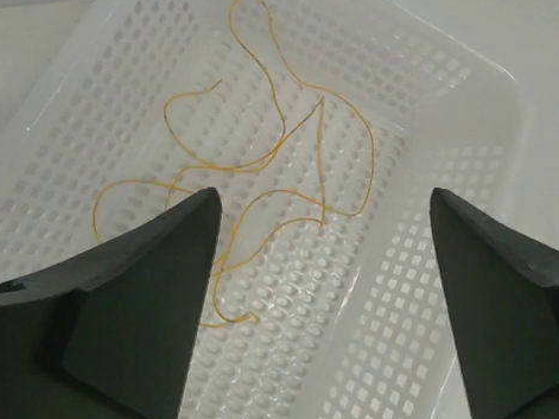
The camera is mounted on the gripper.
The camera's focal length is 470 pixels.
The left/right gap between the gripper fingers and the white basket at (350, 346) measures 0.03 meters to the right.
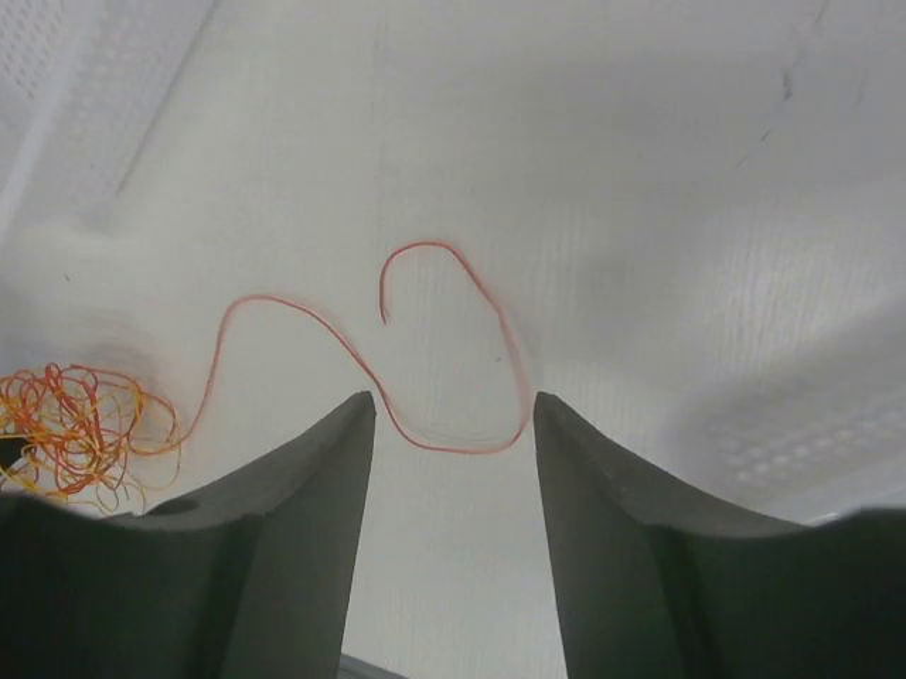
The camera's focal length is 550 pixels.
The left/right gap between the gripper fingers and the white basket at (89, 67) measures 0.20 meters to the left.
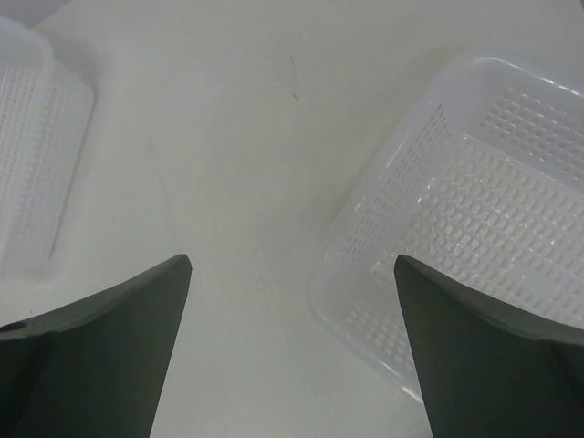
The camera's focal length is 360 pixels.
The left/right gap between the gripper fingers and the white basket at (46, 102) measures 0.30 meters to the left.
